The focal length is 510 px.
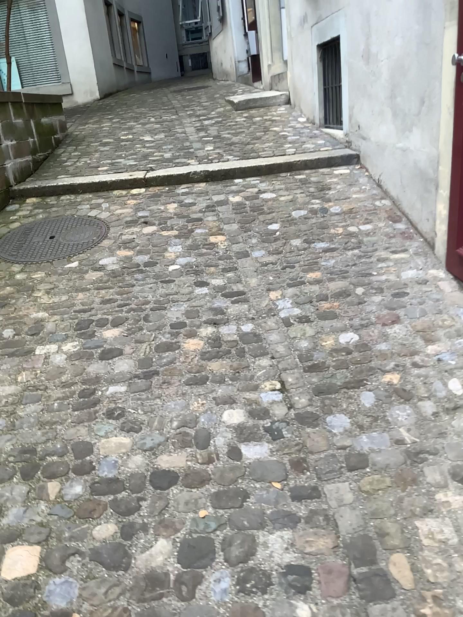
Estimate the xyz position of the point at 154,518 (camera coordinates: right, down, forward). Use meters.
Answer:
(-0.23, 0.66, 1.57)

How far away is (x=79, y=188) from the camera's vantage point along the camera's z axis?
13.3ft

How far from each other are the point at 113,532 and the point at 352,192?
2794 millimetres

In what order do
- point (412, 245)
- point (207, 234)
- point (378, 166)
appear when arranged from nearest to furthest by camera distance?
1. point (412, 245)
2. point (207, 234)
3. point (378, 166)

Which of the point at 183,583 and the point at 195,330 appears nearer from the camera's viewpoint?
the point at 183,583

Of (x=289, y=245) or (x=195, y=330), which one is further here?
(x=289, y=245)

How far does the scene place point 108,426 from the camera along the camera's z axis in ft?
6.18

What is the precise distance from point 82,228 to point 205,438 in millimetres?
2074

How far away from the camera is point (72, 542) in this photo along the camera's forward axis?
152cm

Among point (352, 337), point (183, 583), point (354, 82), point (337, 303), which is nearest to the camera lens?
point (183, 583)

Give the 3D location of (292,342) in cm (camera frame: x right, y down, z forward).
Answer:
(27, 18, 226)

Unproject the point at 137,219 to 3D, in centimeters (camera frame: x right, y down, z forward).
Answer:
(-63, -56, 349)

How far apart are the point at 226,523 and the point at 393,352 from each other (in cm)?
101

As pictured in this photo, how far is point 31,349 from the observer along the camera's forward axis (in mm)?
2303

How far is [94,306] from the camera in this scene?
8.50 ft

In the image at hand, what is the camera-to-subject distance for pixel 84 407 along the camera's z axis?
6.46 ft

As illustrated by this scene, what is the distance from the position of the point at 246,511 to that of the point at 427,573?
53 cm

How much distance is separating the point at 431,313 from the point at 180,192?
2.17 meters

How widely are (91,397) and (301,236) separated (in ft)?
5.43

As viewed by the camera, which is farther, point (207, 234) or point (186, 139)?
point (186, 139)

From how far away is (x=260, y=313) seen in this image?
2463 millimetres

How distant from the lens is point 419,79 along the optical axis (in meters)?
2.64

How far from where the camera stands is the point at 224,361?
85.7 inches
